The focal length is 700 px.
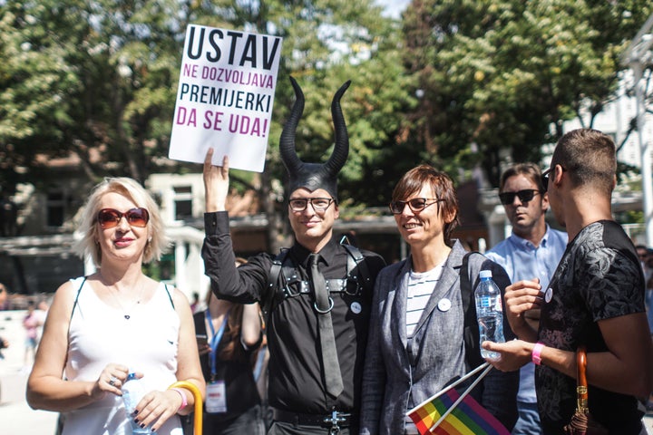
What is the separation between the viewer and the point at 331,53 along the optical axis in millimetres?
20750

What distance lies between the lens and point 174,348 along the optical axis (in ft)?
10.4

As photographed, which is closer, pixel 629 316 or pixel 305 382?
pixel 629 316

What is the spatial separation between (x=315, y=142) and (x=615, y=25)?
29.0 ft

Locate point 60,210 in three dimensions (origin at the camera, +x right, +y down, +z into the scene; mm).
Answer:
(-13173, -337, 34562)

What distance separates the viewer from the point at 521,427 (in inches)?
164

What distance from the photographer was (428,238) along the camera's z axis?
3539mm

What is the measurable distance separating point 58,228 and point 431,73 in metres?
21.4

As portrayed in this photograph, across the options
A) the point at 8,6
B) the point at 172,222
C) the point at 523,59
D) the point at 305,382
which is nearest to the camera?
the point at 305,382

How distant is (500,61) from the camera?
57.2 feet

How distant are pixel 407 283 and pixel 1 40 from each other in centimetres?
2012

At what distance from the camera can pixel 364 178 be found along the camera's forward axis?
2538 cm

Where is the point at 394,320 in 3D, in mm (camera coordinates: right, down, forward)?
(334, 502, 3408)

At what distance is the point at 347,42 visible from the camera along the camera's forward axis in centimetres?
2134

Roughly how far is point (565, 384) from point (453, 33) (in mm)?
19479

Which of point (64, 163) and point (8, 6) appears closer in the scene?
point (8, 6)

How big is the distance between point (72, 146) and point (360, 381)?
23.9 meters

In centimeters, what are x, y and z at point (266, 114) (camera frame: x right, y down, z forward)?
(-35, -60, 405)

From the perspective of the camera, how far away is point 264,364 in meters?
6.32

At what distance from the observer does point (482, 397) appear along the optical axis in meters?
3.19

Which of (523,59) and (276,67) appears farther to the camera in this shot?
(523,59)

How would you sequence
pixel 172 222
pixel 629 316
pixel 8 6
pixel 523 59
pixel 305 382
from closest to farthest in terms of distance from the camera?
pixel 629 316
pixel 305 382
pixel 523 59
pixel 8 6
pixel 172 222

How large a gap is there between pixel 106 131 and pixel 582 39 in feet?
52.6
